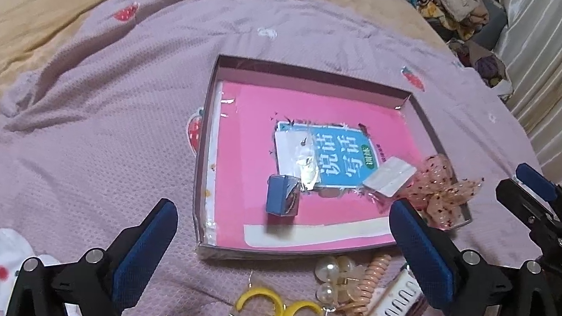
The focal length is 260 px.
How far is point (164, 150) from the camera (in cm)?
23.8
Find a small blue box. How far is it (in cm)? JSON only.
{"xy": [283, 198], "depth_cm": 19.4}
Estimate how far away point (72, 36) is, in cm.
31.2
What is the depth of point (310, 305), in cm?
17.6
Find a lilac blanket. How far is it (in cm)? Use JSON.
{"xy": [85, 144], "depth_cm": 21.4}
